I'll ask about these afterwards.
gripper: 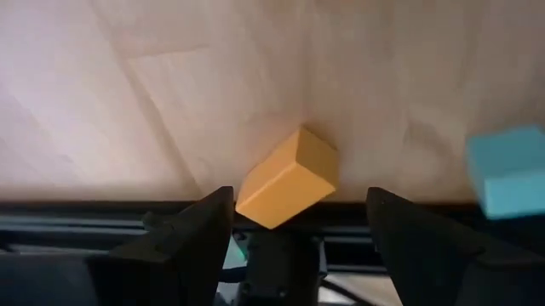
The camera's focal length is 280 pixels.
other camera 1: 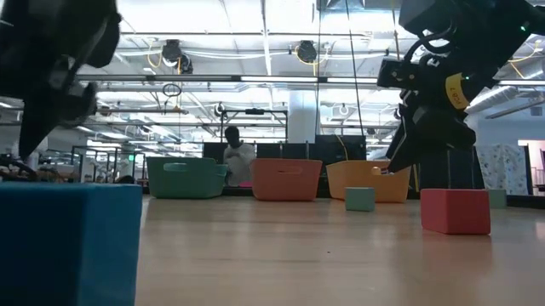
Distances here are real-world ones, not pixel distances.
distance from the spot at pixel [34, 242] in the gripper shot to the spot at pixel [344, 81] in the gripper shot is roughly thirty-five centimetres
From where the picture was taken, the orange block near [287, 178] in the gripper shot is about fifteen centimetres away.
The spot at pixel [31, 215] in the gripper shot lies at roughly twenty-six centimetres from the camera.
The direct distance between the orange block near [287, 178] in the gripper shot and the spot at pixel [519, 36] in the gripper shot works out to eleven centimetres.
